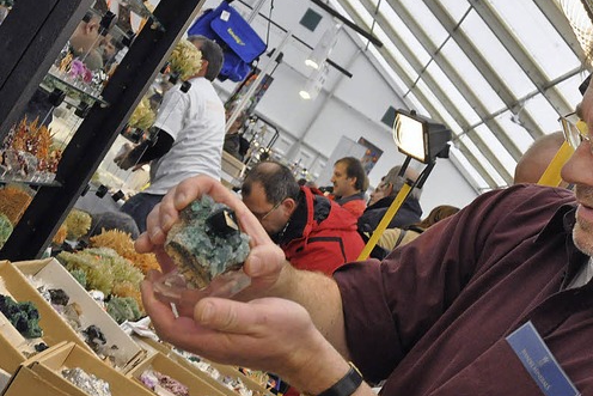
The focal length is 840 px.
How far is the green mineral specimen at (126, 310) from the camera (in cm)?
335.0
